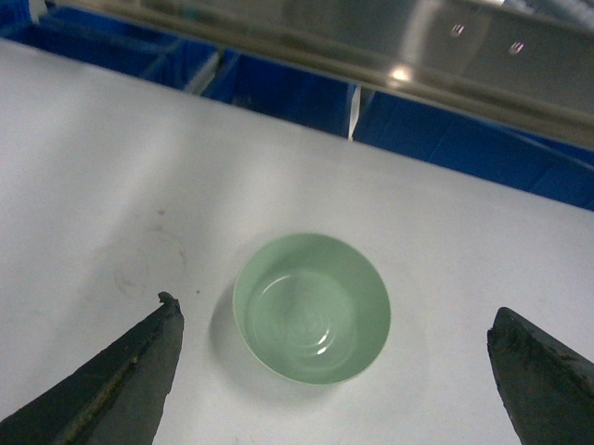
How much depth separates the point at (82, 417) from the point at (312, 287)? Reply in plain English. By about 10.5 inches.
Is the separation between the green bowl near (311, 307) and the camera under 7 inches? No.
Does the point at (522, 350) fall at a range of less than 1 inch from the camera? No.
What depth would a depth sensor at the camera report for the point at (449, 89)? Reply in plain English. Roughly 14.7 inches from the viewpoint.
Give the depth of the point at (331, 254) relative to the camera. Reply in plain English. About 12.5 inches.
What depth would a depth sensor at the camera report for the point at (75, 216)? Reply in plain English. About 12.7 inches from the camera.
